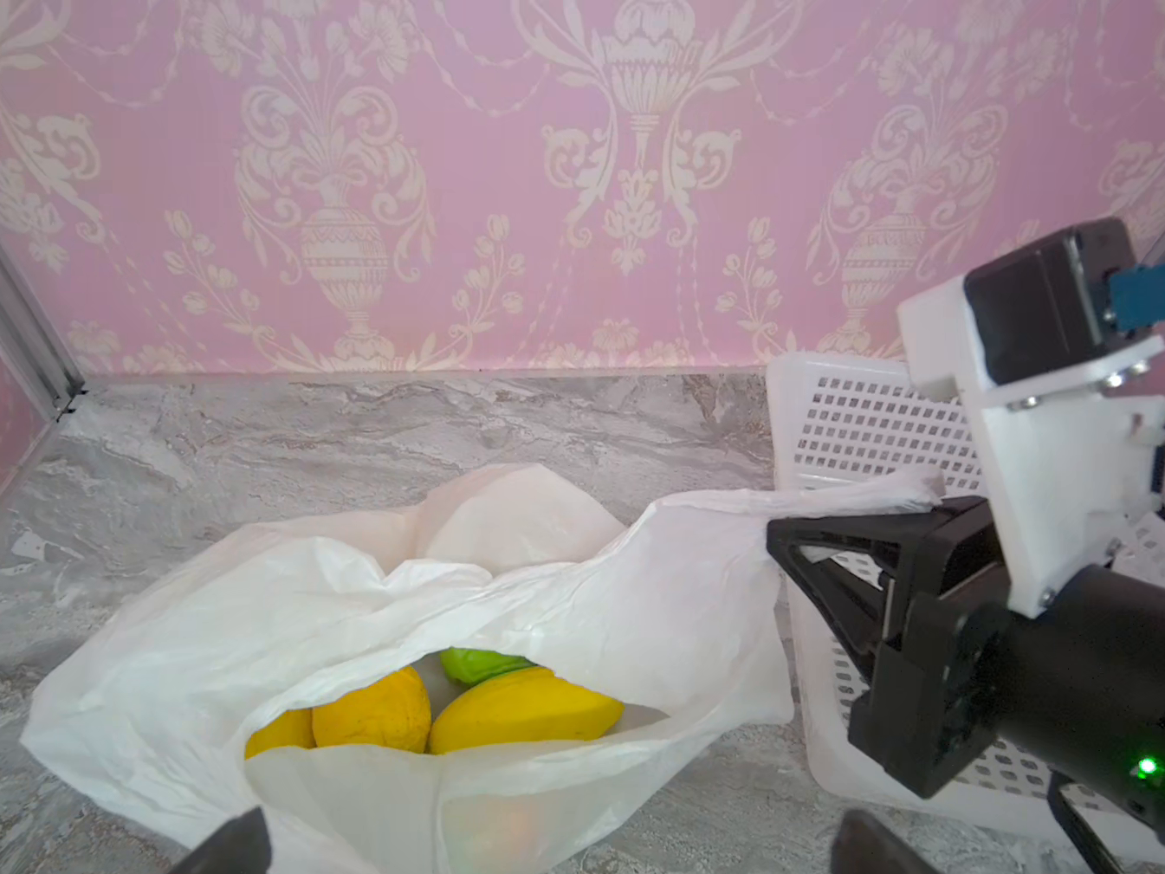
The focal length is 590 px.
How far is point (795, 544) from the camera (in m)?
0.253
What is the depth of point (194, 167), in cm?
51.2
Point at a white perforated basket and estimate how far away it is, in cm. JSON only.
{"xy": [853, 427], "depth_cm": 52.0}
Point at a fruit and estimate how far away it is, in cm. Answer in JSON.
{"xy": [524, 705], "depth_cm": 33.1}
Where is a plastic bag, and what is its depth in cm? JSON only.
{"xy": [310, 604], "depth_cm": 24.5}
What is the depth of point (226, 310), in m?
0.604
